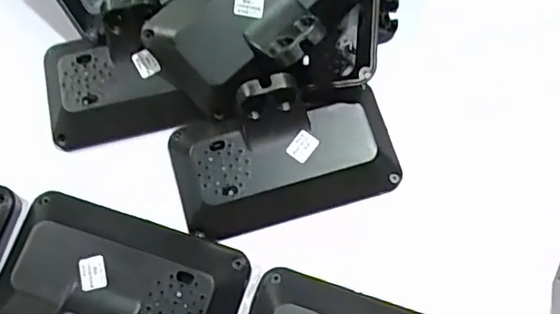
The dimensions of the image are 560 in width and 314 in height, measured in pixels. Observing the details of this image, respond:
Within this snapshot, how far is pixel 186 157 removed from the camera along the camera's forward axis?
40.9 centimetres

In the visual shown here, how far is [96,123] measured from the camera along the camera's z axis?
1.398 feet

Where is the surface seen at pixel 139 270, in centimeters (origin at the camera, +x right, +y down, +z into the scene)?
(-9.1, 7.3, 36.8)

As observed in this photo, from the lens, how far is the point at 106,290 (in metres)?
0.368

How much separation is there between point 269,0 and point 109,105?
0.142 metres

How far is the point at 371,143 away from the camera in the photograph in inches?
15.72

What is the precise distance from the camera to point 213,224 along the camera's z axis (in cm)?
39.8

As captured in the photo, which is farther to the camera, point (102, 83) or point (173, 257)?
point (102, 83)

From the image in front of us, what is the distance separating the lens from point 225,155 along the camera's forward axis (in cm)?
40.0

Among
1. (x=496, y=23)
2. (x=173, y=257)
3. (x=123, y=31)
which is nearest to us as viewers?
(x=173, y=257)

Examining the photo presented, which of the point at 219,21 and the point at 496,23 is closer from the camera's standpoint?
the point at 219,21

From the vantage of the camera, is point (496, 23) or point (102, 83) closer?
point (102, 83)

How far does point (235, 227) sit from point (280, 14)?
15.4 centimetres

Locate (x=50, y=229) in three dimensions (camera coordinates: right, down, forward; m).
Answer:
(-0.152, 0.048, 0.376)

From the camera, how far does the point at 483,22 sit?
0.497 m

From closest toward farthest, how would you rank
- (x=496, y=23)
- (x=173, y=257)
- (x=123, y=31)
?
(x=173, y=257) < (x=123, y=31) < (x=496, y=23)

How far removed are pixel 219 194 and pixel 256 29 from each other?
0.390 feet

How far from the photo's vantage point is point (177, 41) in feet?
1.306

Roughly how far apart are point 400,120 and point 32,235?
315 mm

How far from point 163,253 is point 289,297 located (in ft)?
0.284

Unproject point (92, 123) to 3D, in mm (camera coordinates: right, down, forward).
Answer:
(-140, -25, 425)

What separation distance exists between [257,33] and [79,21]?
0.145m

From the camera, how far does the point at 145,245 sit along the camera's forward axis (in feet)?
1.223
